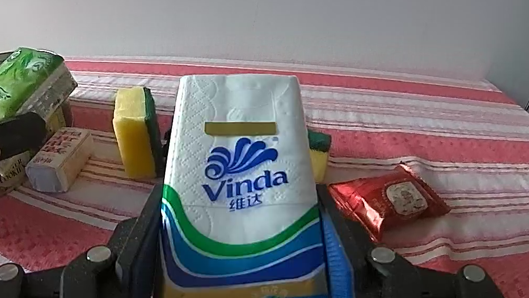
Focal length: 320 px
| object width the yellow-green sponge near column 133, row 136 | 3.1cm. |
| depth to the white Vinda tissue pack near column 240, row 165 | 10.9cm. |
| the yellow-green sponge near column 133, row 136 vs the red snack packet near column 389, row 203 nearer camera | The red snack packet. |
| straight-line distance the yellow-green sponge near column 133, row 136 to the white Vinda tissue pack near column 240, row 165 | 12.1cm. |
